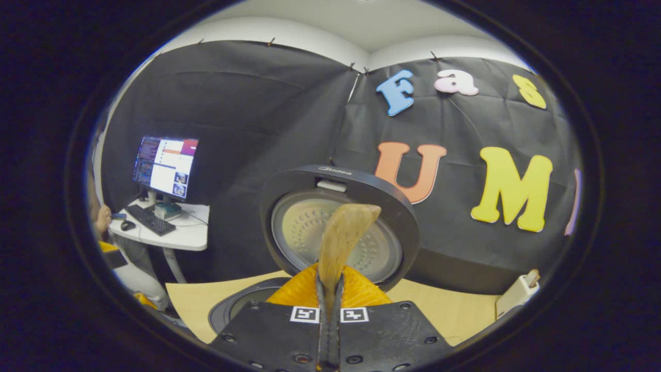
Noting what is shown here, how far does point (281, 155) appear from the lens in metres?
0.840

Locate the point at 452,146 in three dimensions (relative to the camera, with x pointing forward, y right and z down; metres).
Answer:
(0.522, 0.503, -0.254)

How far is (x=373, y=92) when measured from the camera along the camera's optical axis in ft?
2.911

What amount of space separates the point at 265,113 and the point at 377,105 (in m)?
0.654

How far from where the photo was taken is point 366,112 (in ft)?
3.002

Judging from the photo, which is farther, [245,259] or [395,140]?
[245,259]

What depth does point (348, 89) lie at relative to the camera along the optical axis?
989mm

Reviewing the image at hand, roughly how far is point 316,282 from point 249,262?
0.977m

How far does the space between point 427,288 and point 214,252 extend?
1085mm

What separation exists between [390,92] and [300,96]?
1.790 feet

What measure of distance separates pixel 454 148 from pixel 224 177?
110.5cm

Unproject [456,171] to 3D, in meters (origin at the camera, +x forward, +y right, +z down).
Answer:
(0.507, 0.490, -0.129)

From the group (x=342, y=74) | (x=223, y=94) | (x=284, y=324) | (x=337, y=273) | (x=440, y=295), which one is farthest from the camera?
(x=342, y=74)

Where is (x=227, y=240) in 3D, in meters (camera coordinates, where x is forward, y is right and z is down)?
(0.836, -0.589, 0.257)

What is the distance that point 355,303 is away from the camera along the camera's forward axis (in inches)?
3.19

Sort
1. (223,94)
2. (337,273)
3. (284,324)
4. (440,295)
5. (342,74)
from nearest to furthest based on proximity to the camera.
1. (284,324)
2. (337,273)
3. (440,295)
4. (223,94)
5. (342,74)

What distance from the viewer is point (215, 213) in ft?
2.729

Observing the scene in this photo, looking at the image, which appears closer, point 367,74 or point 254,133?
point 254,133

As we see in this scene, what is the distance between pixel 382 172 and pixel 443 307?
714 millimetres

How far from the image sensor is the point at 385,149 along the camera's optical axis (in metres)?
0.782

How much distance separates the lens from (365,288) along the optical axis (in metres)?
0.096

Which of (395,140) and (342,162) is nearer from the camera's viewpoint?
(395,140)

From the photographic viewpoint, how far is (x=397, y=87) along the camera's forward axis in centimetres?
74.6
